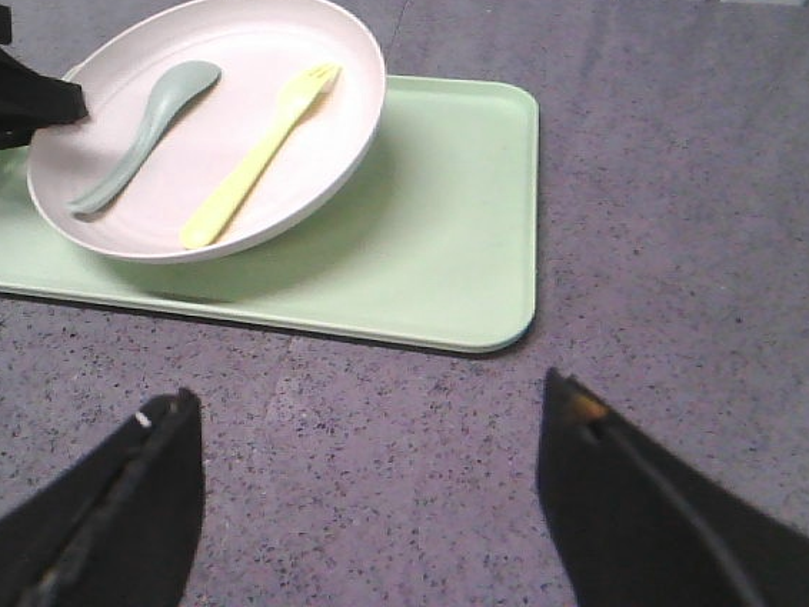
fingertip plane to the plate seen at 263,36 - 422 mm
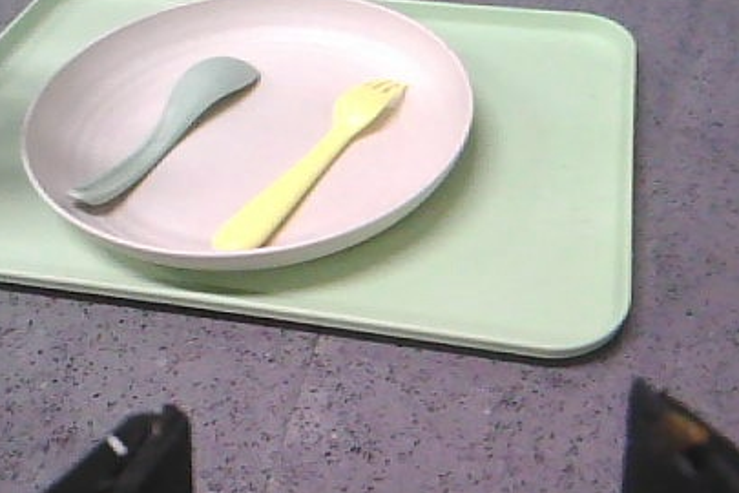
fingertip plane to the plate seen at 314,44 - 436 mm
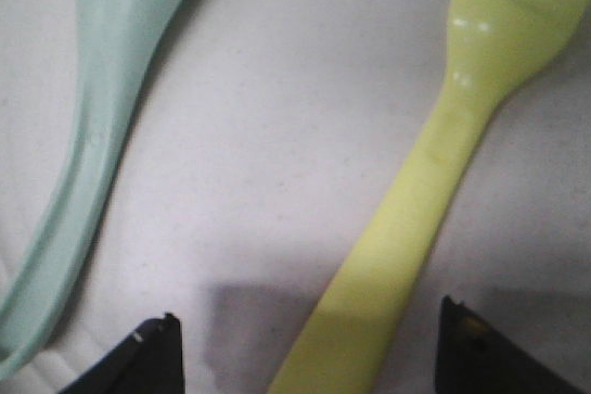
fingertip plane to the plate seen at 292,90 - 38 mm
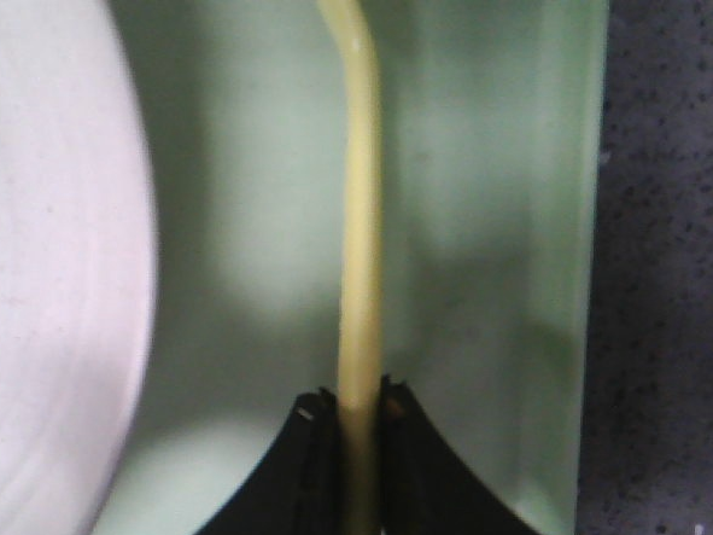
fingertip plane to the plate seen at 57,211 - 21 mm
